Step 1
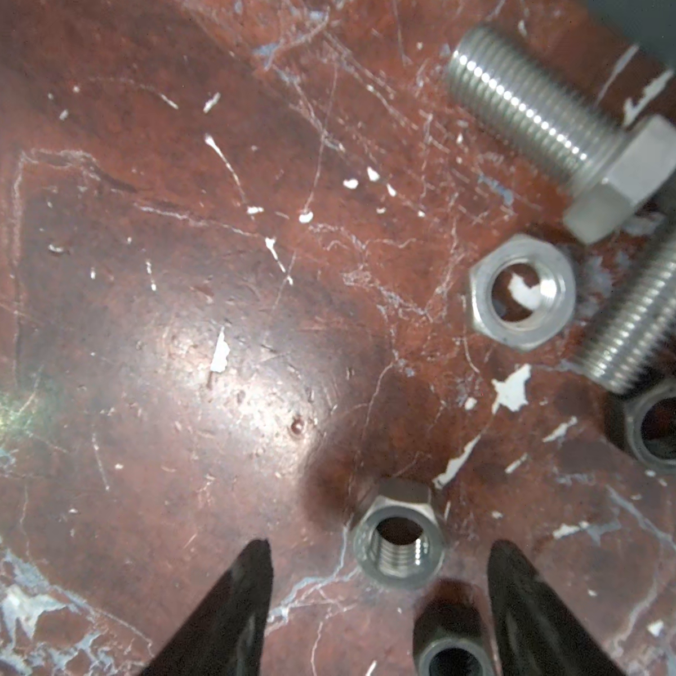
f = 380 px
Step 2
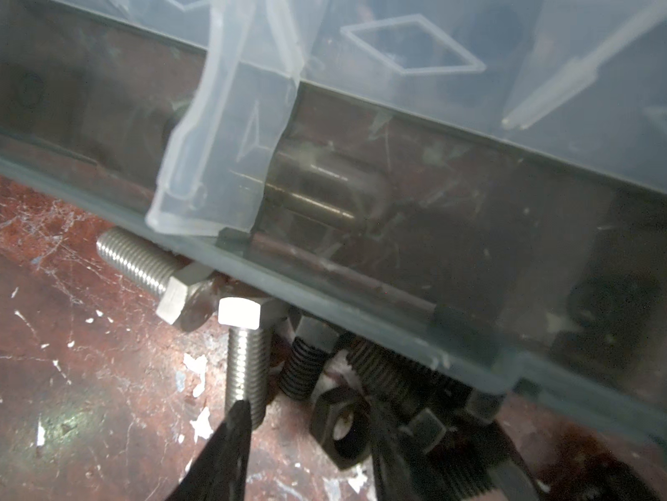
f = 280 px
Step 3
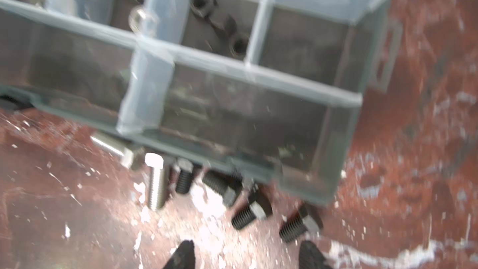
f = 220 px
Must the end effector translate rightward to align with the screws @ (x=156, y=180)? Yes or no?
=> No
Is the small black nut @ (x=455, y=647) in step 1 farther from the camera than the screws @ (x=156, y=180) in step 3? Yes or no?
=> No
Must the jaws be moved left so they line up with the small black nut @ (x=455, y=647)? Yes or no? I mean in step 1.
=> No
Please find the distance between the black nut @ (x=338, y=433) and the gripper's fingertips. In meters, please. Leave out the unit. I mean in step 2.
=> 0.025
